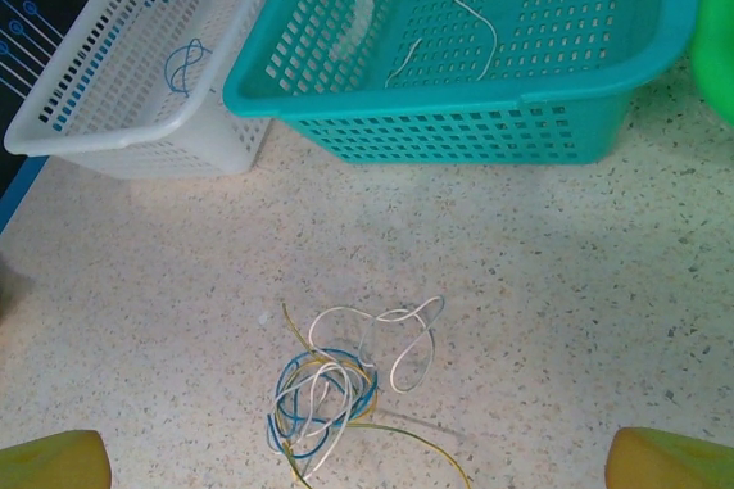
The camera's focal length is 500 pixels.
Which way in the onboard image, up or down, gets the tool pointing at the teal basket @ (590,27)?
up
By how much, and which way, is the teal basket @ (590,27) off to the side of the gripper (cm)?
right 16.7 centimetres
